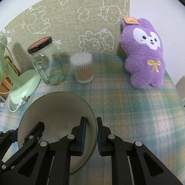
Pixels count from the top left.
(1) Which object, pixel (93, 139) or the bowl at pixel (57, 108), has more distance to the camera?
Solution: The bowl at pixel (57, 108) is the farther one.
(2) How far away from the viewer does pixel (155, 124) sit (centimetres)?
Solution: 16.0 cm from the camera.
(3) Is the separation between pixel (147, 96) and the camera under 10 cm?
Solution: nope
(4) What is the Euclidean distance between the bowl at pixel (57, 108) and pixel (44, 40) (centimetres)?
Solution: 17.4 cm
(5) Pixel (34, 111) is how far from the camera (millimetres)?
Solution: 128 mm or so.
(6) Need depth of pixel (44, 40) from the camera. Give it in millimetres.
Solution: Roughly 168 mm from the viewpoint.
